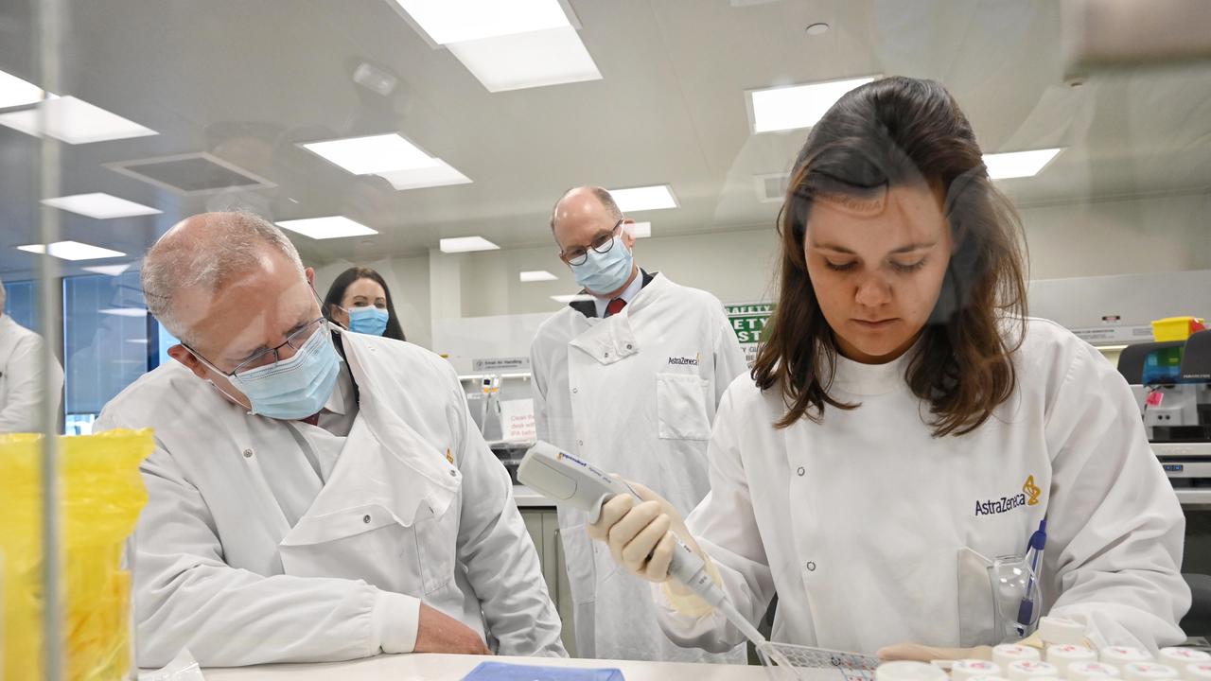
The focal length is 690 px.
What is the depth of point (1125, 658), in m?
0.68
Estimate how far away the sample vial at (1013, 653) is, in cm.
69.2
